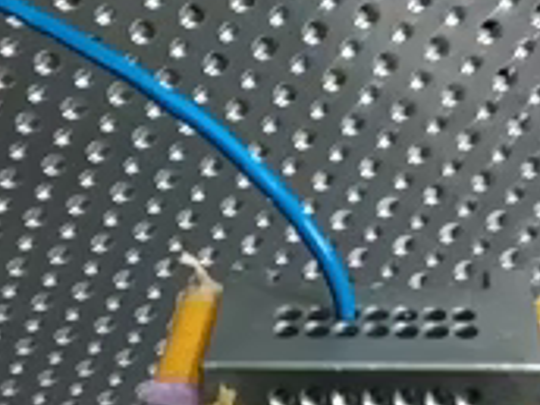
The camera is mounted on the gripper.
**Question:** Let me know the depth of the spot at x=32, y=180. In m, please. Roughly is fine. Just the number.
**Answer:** 0.38

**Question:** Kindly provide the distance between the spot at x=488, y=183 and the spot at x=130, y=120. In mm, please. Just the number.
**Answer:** 138

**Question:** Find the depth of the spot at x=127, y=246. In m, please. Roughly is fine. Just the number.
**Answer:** 0.40

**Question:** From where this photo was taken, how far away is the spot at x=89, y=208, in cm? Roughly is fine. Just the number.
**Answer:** 39

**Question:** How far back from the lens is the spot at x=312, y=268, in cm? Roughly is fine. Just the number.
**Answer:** 40

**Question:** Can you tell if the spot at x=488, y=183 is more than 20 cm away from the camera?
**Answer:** yes

